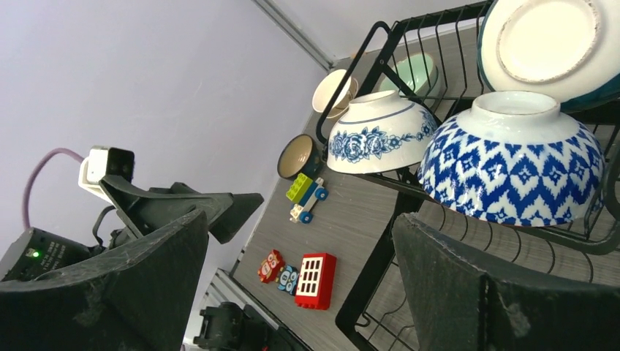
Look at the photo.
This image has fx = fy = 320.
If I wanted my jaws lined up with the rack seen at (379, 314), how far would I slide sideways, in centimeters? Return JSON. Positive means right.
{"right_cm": 11.9}
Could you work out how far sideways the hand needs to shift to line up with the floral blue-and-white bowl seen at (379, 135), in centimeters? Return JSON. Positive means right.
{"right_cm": 6.7}
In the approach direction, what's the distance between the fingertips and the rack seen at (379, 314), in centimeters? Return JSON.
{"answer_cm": 7.4}
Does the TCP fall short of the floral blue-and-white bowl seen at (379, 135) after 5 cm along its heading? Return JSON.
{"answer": true}
